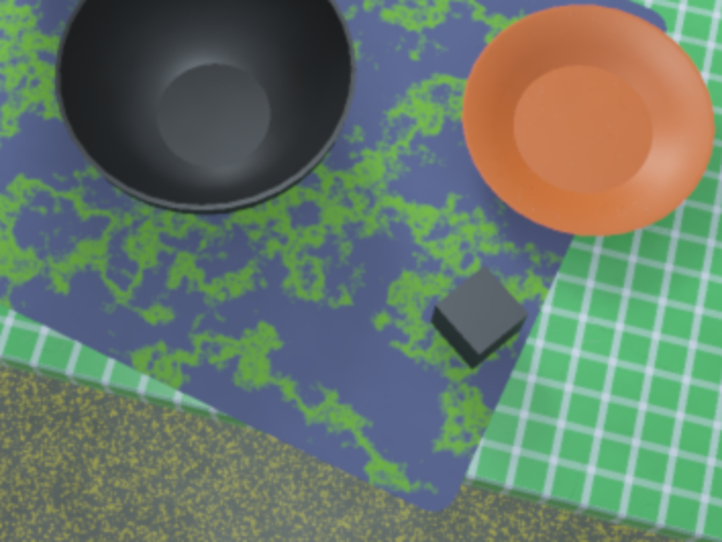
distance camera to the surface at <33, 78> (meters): 0.926
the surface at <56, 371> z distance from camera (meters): 0.869
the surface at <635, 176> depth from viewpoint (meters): 0.912
